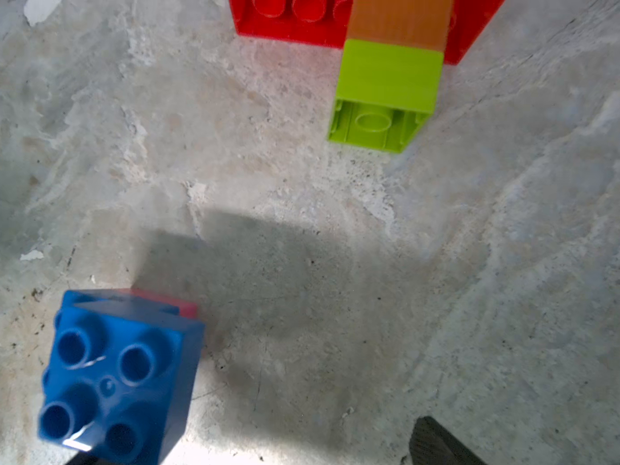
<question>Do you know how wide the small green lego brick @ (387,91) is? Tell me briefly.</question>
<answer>Just about 3.2 cm.</answer>
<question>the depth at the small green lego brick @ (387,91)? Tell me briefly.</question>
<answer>Roughly 10.0 cm.</answer>
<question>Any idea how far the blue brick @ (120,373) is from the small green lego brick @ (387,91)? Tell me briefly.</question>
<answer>Approximately 11.3 cm.</answer>
